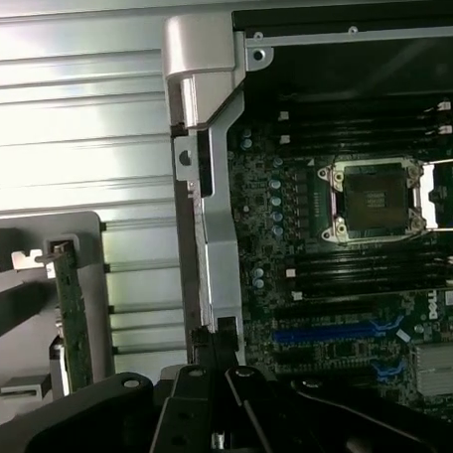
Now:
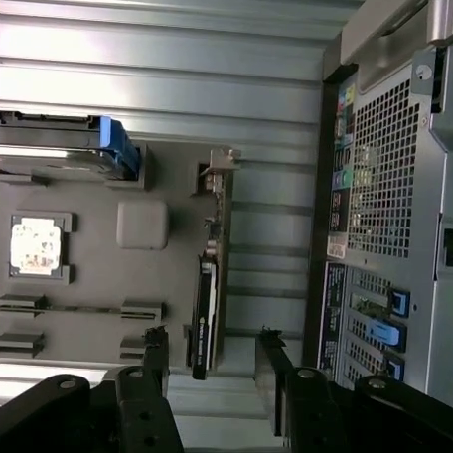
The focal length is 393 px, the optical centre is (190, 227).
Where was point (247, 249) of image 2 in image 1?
[130, 308]
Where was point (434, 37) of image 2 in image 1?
[189, 123]
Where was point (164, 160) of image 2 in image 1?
[30, 233]
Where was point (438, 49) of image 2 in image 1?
[199, 132]
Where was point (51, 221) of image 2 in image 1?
out of view
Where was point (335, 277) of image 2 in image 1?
hidden
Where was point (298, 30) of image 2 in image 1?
[144, 85]
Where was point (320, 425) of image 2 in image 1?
on the gripper
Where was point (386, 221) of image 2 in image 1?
hidden
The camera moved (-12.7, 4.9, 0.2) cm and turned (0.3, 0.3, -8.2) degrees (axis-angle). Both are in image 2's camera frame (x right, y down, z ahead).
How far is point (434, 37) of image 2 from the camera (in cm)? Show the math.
In image 1: (189, 123)
Lens distortion: small
Corrected for the turn = (189, 123) rotated by (-0.3, -0.3, 8.2) degrees = (202, 126)
Disparity in x = 202 - 434 = -232 px
Pixels from centre = 202 - 190 = 12 px
Depth = (focal length × move right - pixels from centre × move ahead) / disparity = (393 × (-12.7) - 12 × 0.2) / (-232) = (-4991.1 - 2.4) / (-232) = -4993.5 / (-232) = 21.5 cm
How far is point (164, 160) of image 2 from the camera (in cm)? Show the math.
In image 1: (30, 233)
Lens distortion: small
Corrected for the turn = (30, 233) rotated by (-0.3, -0.3, 8.2) degrees = (28, 212)
Disparity in x = 28 - 164 = -136 px
Pixels from centre = 28 - 190 = -162 px
Depth = (focal length × move right - pixels from centre × move ahead) / disparity = (393 × (-12.7) - (-162) × 0.2) / (-136) = (-4991.1 - (-32.4)) / (-136) = -4958.7 / (-136) = 36.5 cm
